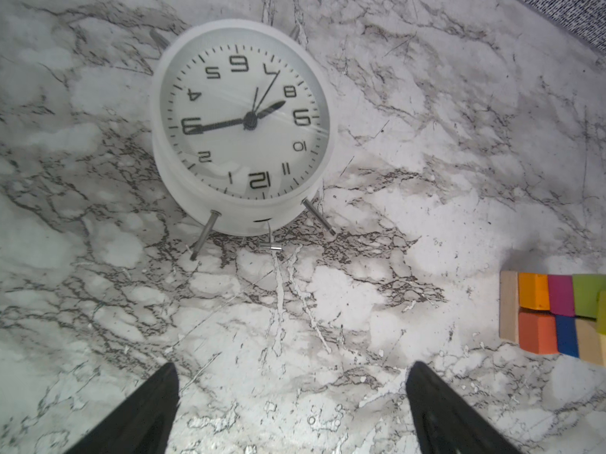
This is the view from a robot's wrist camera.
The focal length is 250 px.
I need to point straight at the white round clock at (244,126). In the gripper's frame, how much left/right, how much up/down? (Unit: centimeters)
In the gripper's own frame, pointing the fingers straight at the white round clock at (244,126) calls for a shift of 2.5 cm to the left and 7.3 cm up.
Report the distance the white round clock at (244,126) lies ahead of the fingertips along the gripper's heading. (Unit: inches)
About 3.7 in along the axis.
